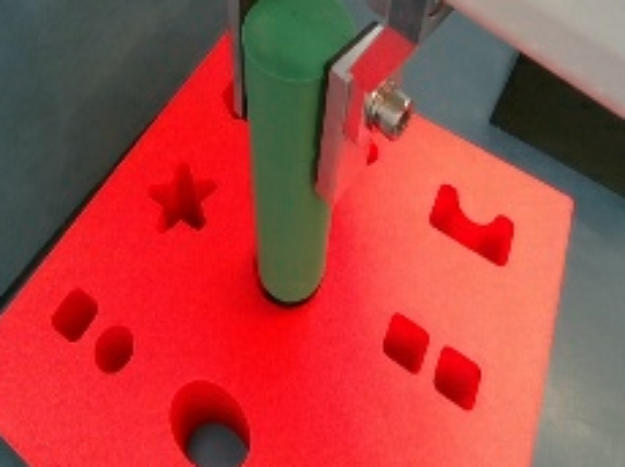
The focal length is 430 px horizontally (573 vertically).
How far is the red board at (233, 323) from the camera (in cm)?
19.4
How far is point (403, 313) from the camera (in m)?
0.20
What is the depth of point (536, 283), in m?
0.21
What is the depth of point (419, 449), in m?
0.18
